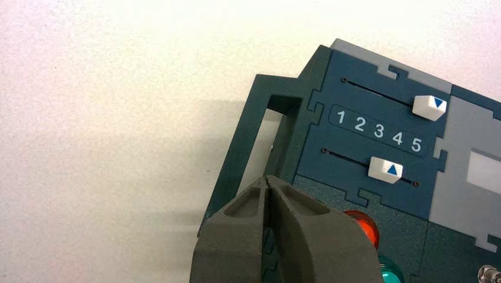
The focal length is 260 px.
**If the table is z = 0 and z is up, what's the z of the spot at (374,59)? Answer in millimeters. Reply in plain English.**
Its height is 87 mm.

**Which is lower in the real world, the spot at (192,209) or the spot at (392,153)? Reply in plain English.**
It's the spot at (192,209).

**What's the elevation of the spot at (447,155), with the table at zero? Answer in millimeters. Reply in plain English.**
It's 87 mm up.

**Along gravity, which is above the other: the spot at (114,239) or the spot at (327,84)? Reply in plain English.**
It's the spot at (327,84).

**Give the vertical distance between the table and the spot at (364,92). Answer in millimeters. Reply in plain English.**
Its height is 87 mm.

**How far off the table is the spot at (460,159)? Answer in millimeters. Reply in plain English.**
It's 86 mm up.

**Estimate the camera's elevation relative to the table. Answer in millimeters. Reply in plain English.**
It's 254 mm up.

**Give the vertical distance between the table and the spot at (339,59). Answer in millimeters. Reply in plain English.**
Its height is 87 mm.

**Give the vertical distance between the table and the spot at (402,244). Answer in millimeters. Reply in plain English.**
It's 87 mm up.

